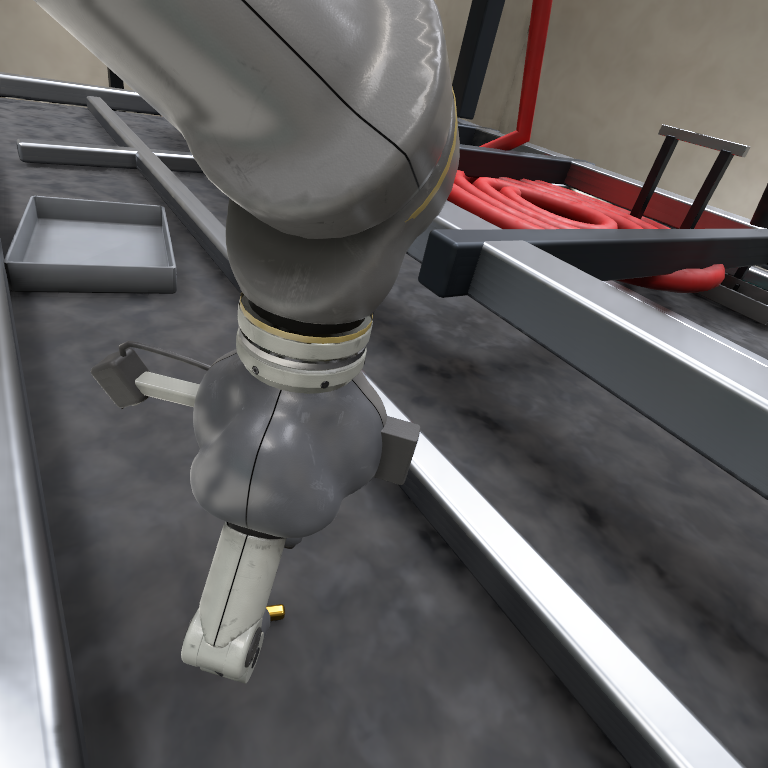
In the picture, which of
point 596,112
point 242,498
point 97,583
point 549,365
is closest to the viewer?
point 242,498

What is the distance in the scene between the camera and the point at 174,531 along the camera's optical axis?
1.457ft

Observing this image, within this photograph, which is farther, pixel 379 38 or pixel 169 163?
pixel 169 163

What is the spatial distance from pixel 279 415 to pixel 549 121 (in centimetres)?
809.1

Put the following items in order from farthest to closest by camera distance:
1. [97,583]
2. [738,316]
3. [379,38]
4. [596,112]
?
[596,112]
[738,316]
[97,583]
[379,38]

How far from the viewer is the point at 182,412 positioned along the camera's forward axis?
1.883ft

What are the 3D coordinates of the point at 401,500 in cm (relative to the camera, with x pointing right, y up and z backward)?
(1.9, -12.4, -53.0)

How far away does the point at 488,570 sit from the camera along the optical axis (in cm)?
43.7

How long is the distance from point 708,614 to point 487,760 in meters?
0.286

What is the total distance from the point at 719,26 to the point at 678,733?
280.82 inches

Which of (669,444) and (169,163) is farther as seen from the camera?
(169,163)

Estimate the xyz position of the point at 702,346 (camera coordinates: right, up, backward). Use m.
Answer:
(0.332, 0.039, -0.521)

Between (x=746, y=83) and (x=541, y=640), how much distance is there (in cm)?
679.9

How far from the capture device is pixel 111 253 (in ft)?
2.835

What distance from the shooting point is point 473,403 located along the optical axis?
712 mm

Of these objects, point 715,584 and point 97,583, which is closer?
point 97,583

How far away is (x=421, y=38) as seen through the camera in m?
0.144

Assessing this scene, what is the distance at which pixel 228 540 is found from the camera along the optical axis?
0.233m

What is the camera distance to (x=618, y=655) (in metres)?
0.376

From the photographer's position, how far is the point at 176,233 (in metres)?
1.006

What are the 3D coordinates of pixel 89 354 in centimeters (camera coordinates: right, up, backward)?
(-37.0, 3.7, -62.7)

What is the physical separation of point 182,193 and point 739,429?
1066 millimetres

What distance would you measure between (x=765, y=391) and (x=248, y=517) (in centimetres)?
47.8
